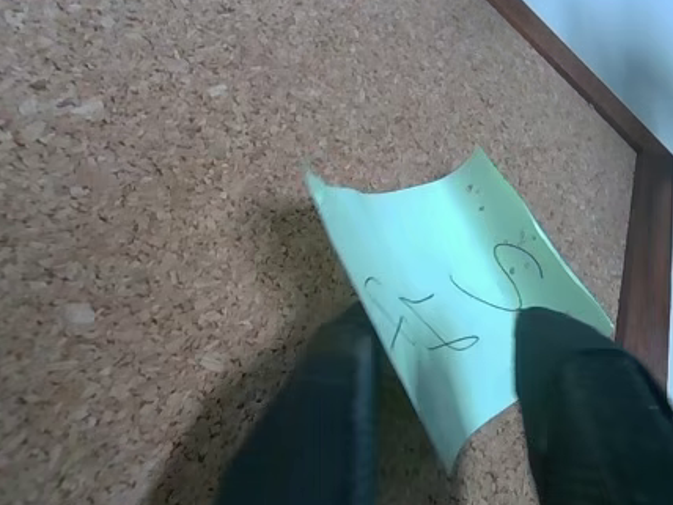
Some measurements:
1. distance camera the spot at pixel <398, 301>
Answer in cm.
approximately 11.6cm
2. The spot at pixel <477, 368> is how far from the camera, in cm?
approximately 11.8cm
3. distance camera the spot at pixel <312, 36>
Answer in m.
approximately 0.147m
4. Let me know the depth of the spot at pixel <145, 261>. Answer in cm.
approximately 9.6cm
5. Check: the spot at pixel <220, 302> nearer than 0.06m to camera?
nope
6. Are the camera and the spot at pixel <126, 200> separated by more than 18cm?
nope
